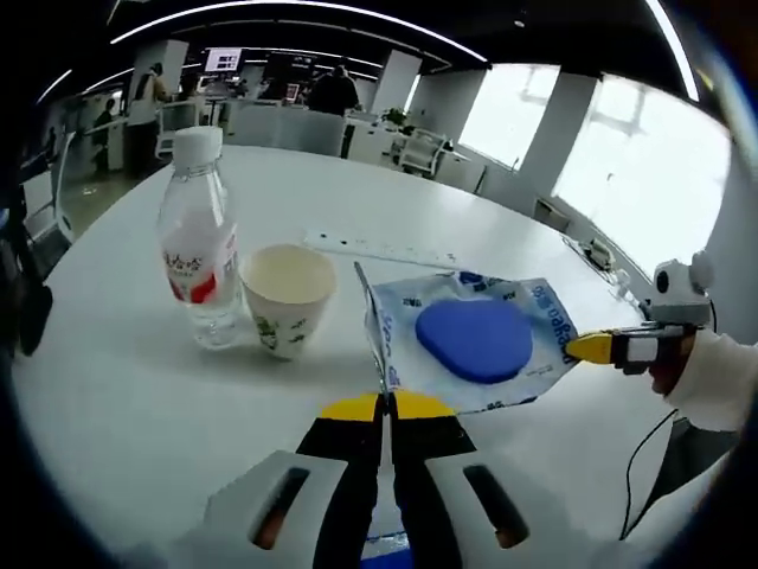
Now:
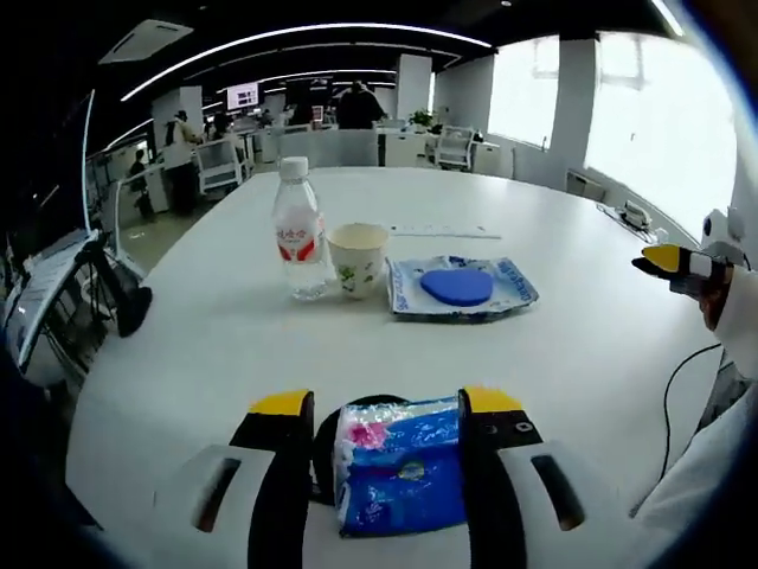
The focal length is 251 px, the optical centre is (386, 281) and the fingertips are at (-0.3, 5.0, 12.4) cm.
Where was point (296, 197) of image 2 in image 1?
[198, 196]
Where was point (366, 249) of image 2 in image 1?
[294, 303]
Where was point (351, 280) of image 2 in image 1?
[271, 337]
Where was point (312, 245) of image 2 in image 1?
[212, 283]
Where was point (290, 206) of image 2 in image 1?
[190, 210]
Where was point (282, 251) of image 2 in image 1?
[172, 285]
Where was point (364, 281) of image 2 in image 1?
[290, 341]
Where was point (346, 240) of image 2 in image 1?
[267, 280]
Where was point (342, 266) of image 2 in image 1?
[260, 317]
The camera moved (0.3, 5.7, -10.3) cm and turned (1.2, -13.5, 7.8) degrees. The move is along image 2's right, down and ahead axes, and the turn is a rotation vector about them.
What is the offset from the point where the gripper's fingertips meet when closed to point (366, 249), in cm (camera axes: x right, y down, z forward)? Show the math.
Match in image 1: (294, 303)
Lens distortion: small
Corrected for the turn = (294, 303) rotated by (-1.2, 13.5, -7.8) degrees = (360, 315)
Parallax in y = 315 - 249 = 66 px
Pixels from centre = 315 - 281 = 34 px
Depth = (focal length * move down - pixels from centre * move ahead) / parallax = (251 * 5.7 - 34 * (-10.3)) / 66 = (1430.7 - (-350.2)) / 66 = 1780.9 / 66 = 27.0 cm
Right of the camera = (x - centre x) * depth / focal length = (366 - 386) * 27.0 / 251 = -2.2 cm
Down from the camera = (y - centre y) * depth / focal length = (249 - 281) * 27.0 / 251 = -3.4 cm
From the fingertips = (right, down, depth) - fingertips = (-2.2, -3.4, 27.0) - (-0.3, 5.0, 12.4) = (-1.9, -8.4, 14.6) cm
Between the fingers? no
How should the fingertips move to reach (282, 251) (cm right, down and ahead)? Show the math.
Match in image 1: (172, 285)
Lens distortion: too large to triangulate
Depth by eye ~ 26.5 cm
Right of the camera ~ -11.7 cm
Down from the camera ~ -3.4 cm
From the fingertips = (right, down, depth) - fingertips = (-11.7, -3.4, 26.5) - (-0.3, 5.0, 12.4) = (-11.4, -8.4, 14.1) cm
Between the fingers? no
